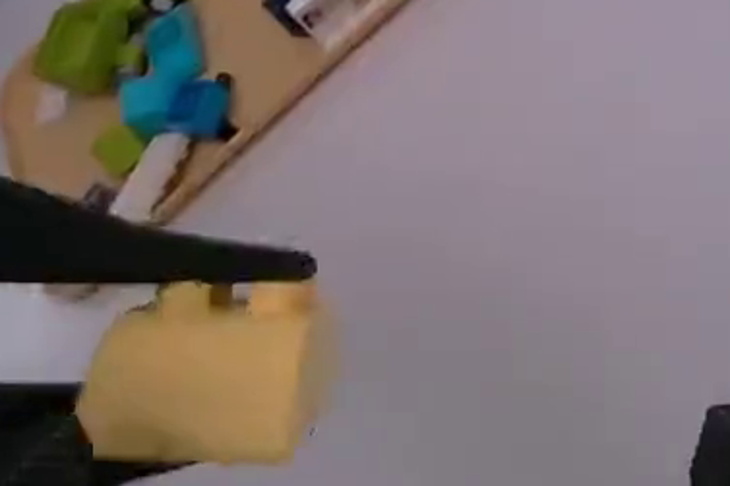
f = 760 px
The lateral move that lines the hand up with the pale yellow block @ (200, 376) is 2.8 cm left.
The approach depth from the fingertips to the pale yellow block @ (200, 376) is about 1.4 cm.
